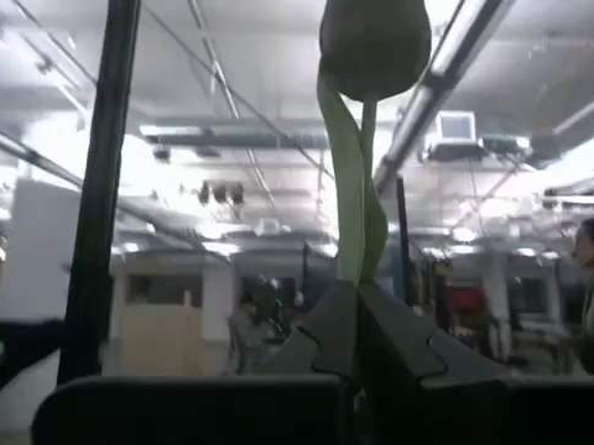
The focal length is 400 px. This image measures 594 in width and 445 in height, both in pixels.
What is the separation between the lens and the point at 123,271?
476.4 cm

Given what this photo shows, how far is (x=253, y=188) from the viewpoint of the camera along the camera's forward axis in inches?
196.22

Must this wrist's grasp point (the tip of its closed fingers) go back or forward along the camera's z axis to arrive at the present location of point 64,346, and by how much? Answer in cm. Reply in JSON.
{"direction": "forward", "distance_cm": 40.1}

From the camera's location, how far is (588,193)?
4.725 m

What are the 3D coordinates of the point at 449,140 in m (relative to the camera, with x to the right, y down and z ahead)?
(1.397, -0.752, 3.585)

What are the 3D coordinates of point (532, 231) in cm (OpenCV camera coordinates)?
(287.5, 11.2, 472.1)

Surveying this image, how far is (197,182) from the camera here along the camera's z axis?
4.968 m

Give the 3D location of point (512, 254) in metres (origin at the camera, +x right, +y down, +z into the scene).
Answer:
(2.588, 0.377, 4.655)

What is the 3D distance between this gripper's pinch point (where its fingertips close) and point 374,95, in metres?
0.056

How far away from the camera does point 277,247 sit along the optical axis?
4.834 m

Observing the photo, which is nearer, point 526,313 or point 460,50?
point 460,50

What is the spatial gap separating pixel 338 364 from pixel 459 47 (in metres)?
2.031

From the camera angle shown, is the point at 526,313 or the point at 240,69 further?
the point at 526,313

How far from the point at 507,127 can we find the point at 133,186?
13.698 ft

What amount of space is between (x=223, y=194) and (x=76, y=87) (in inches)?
74.49

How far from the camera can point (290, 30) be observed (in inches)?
113.03

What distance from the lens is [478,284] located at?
15.104ft

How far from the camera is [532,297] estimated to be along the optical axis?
4.494 m

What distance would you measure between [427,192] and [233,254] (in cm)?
248.8

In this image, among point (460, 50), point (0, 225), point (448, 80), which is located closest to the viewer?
point (460, 50)

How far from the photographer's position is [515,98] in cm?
348.3

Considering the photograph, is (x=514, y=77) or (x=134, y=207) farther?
(x=134, y=207)

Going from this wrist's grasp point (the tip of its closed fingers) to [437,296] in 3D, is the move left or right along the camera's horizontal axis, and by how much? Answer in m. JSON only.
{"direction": "right", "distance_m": 0.505}

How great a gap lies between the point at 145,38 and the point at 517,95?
312.9 centimetres

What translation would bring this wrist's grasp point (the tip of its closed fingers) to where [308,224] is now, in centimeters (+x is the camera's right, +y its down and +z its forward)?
(13.3, 0.3, 477.3)

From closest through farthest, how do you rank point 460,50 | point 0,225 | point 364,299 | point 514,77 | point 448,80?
point 364,299
point 460,50
point 448,80
point 514,77
point 0,225

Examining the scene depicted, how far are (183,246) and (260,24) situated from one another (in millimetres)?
2845
